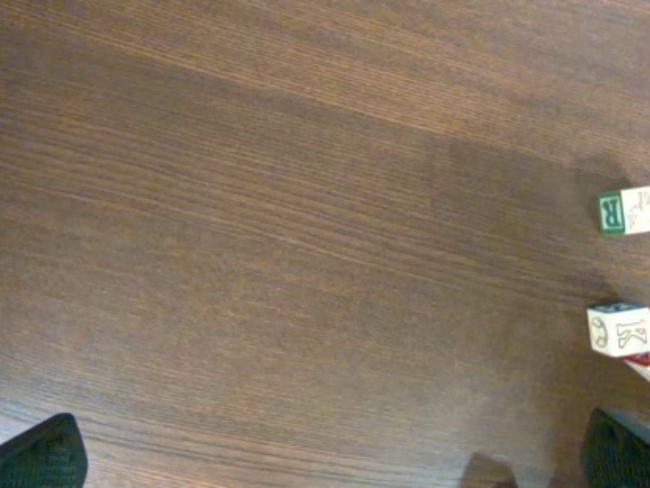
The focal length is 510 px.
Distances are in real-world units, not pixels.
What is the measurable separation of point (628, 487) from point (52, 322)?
36.4cm

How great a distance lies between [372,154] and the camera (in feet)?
1.193

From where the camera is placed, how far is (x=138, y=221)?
357 millimetres

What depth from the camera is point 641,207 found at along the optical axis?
1.108 ft

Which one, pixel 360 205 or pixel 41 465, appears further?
pixel 360 205

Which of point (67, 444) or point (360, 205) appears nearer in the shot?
point (67, 444)

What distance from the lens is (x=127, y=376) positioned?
1.165ft

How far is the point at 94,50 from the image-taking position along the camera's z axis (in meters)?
0.358

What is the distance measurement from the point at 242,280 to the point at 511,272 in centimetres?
19.4

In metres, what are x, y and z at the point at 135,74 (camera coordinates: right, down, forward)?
(-0.132, -0.118, 0.358)

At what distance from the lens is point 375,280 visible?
36.2 cm

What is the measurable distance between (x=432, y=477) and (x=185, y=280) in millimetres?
228

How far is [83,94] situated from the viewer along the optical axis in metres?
0.357

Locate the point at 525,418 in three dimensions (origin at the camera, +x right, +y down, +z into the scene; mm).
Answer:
(148, 129, 365)

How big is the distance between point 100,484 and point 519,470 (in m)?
0.302

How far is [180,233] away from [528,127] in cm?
26.2

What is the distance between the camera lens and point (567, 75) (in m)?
0.369

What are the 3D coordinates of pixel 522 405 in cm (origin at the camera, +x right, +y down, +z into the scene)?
(14.6, 11.9, 36.5)

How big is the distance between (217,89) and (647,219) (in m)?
0.309

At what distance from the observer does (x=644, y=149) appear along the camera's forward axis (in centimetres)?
37.1

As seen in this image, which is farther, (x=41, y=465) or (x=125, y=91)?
(x=125, y=91)
